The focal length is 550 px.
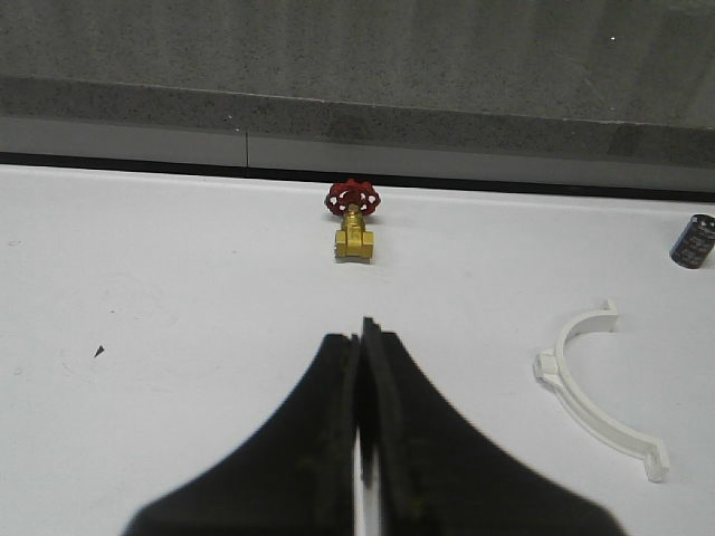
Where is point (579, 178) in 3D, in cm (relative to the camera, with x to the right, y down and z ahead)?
(24.1, -7.1, 60.1)

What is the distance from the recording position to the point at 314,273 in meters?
0.480

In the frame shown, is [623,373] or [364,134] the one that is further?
[364,134]

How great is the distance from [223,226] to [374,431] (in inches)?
17.62

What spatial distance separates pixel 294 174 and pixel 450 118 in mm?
175

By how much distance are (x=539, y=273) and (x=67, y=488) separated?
400mm

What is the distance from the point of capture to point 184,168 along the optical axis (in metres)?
0.579

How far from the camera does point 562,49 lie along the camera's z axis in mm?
680

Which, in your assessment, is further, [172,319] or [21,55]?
[21,55]

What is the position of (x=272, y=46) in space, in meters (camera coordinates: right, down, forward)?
(-0.095, -0.217, 0.607)

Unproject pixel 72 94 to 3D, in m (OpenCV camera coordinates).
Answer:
(-0.264, -0.137, 0.509)

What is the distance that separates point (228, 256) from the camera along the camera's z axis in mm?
485

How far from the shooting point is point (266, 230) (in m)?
0.516

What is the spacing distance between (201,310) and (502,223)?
307 mm

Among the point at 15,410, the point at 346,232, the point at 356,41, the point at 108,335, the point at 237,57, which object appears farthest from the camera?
the point at 356,41

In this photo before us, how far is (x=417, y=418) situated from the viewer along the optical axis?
0.082 m

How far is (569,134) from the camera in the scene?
54.9 cm

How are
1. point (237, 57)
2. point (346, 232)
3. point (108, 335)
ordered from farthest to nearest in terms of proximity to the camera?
point (237, 57) → point (346, 232) → point (108, 335)

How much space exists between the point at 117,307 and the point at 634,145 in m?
0.510

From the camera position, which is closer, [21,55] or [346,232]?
[346,232]

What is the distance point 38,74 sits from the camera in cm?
50.4

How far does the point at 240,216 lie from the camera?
0.530 metres

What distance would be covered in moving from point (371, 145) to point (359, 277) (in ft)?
0.512
